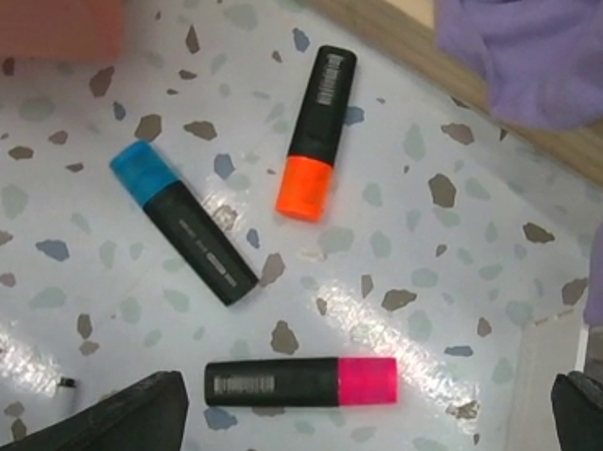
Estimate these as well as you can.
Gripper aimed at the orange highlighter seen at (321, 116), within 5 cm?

No

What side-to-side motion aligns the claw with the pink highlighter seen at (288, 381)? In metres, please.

0.044 m to the left

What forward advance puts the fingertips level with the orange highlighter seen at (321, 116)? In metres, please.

0.240 m

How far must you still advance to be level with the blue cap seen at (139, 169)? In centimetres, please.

20.7 cm

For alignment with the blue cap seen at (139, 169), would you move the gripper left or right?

Left

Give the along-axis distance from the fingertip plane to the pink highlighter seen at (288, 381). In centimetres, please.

11.1 cm

